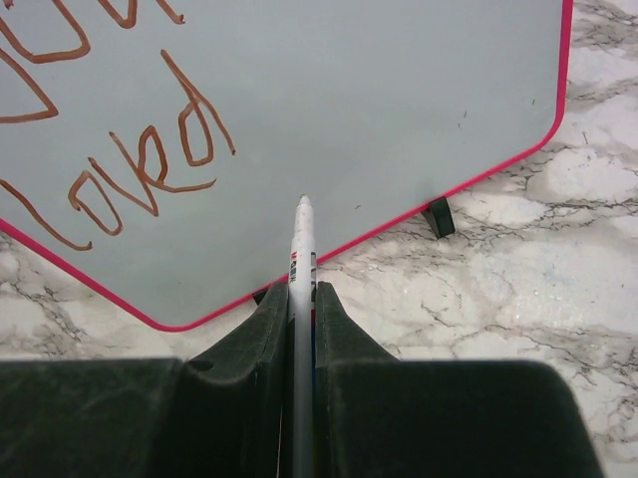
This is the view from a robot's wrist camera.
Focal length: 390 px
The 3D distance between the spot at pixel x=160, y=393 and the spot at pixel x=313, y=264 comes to 0.114 m.
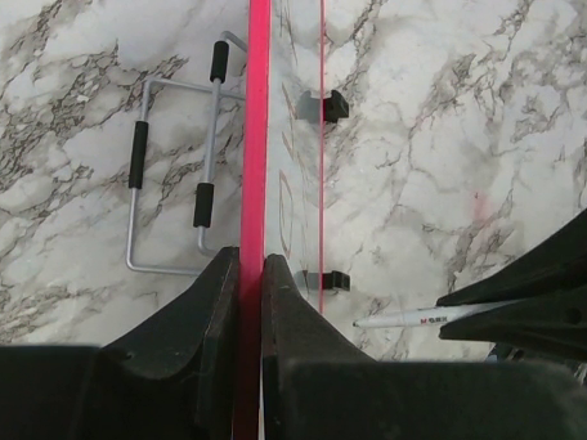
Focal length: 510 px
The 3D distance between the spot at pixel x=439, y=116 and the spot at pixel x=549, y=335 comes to 0.278 m.
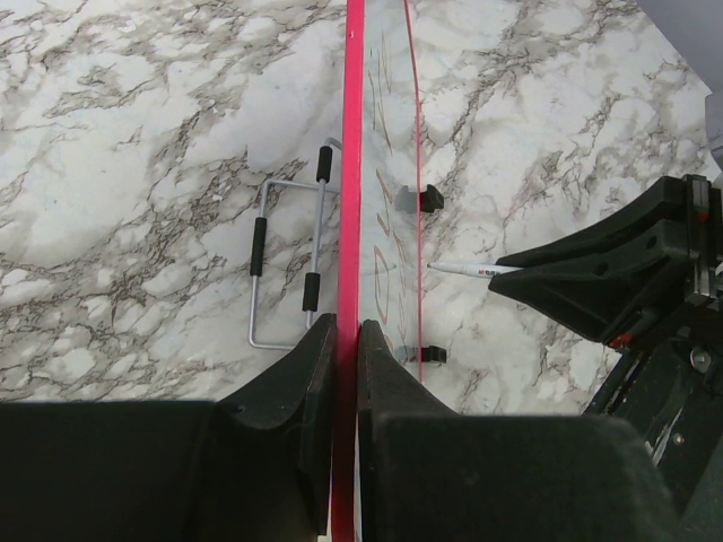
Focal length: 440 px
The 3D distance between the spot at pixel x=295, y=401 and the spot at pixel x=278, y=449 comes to 0.035 m.
